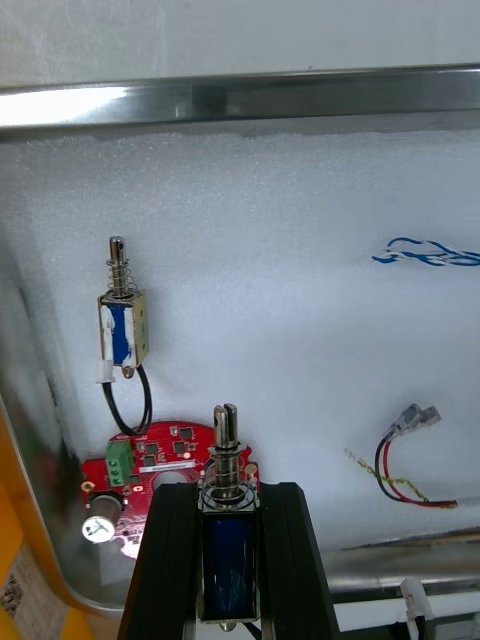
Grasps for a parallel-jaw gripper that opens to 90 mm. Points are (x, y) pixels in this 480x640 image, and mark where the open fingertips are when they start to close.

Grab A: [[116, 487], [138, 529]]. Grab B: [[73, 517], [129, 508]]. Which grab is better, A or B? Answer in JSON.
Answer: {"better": "B", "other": "slips"}

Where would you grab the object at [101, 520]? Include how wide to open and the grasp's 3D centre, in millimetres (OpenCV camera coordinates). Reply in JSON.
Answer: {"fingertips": [[77, 484], [123, 541]], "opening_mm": 50, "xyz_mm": [-64, 102, 195]}

